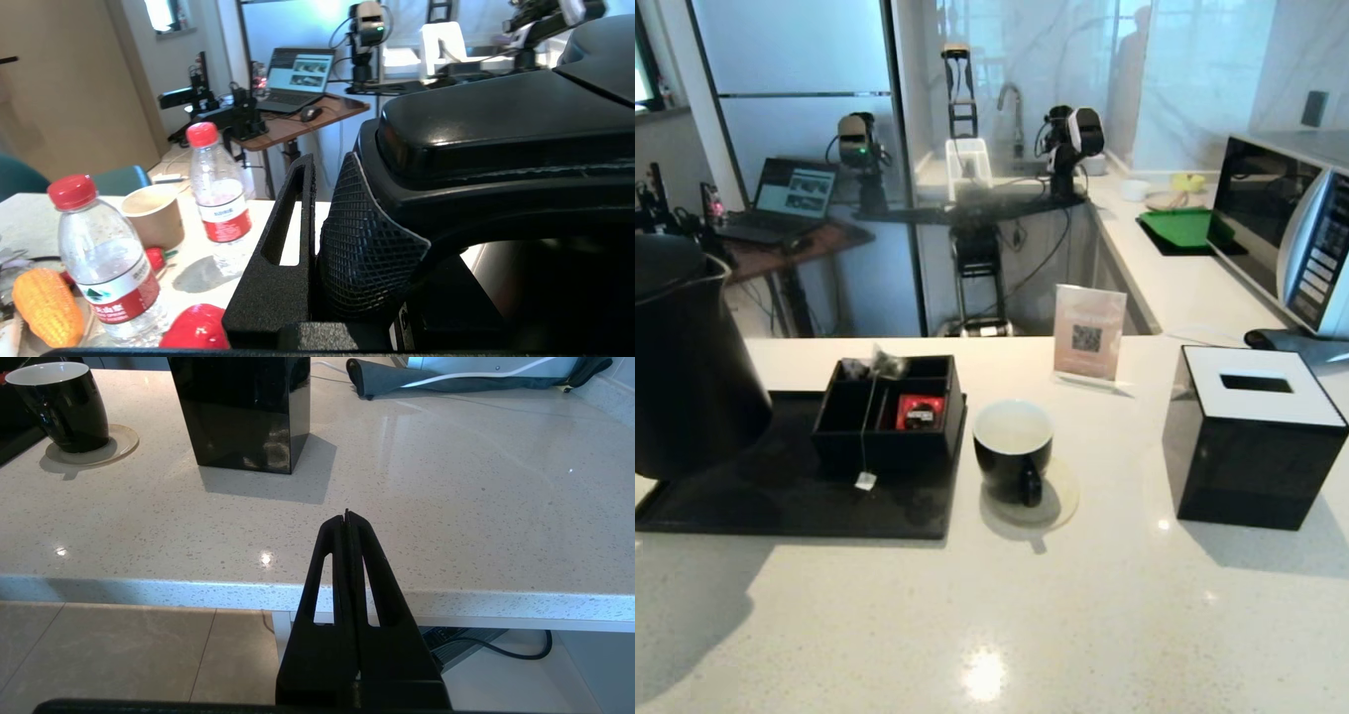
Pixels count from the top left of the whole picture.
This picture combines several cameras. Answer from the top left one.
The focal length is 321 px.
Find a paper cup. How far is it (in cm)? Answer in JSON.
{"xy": [154, 215], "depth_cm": 44.3}
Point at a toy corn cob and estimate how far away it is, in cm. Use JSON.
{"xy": [47, 304], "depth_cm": 37.2}
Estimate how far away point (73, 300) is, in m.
0.389
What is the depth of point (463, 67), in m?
1.180
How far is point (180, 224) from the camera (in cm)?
49.1
